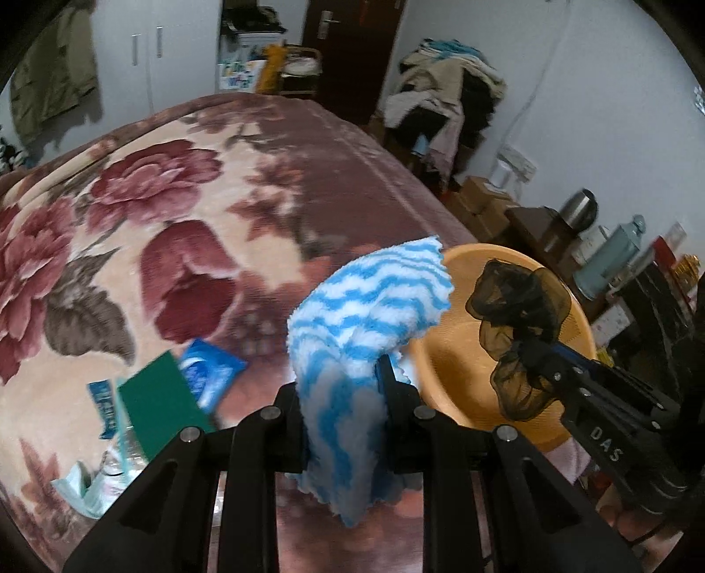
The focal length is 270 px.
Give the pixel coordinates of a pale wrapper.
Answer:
[97, 481]

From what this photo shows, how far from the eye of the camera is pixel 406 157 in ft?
4.911

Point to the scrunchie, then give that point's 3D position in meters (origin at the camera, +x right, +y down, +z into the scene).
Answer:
[511, 309], at (0.101, 0.009, 0.151)

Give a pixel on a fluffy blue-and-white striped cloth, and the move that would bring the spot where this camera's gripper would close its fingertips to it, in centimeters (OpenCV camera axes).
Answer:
(370,304), offset (0.9, -3.0, -0.5)

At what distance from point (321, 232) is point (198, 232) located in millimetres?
222

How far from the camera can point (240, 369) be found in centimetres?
28.3

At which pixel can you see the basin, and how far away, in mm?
(458, 388), 328 mm

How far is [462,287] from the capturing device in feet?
1.206

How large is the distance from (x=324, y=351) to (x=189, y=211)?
0.498m

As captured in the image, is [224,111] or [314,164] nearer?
[314,164]

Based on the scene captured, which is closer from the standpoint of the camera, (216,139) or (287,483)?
(287,483)

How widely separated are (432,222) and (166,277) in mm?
495

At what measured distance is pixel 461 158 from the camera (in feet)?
5.112

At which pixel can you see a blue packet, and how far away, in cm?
(207, 370), 26.5 cm

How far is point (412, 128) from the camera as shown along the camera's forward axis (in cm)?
126.9

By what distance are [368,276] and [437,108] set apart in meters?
1.511

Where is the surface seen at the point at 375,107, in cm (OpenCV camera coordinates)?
(21.9, -172.9, 207.5)

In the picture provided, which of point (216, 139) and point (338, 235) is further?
point (216, 139)

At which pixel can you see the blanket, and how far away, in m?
[176,185], 0.489 m

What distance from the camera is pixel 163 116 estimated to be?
2.076 feet

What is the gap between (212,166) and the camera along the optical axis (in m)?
0.537

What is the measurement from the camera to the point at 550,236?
88.7 centimetres

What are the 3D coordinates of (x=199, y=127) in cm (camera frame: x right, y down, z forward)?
(-49.4, -54.4, 66.0)
